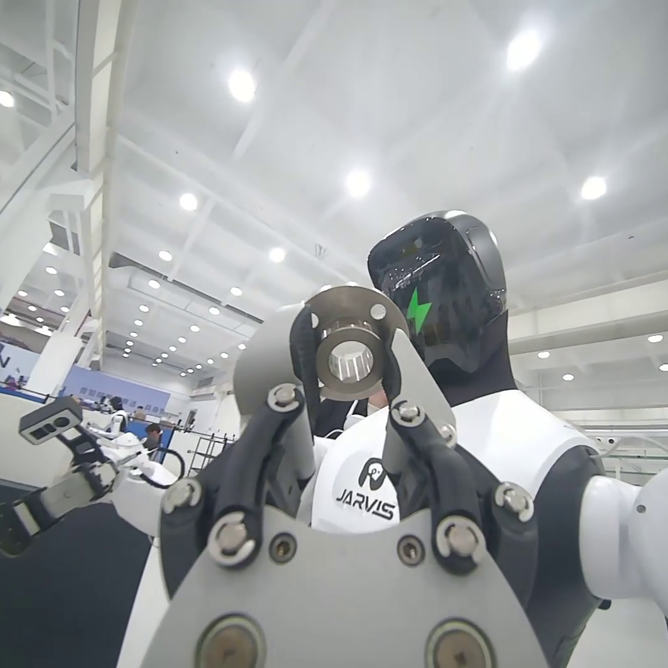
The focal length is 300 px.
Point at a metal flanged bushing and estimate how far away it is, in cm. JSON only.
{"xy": [355, 319], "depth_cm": 12.8}
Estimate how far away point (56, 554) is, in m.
0.806
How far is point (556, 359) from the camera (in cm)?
628.8
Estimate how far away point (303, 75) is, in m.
3.470
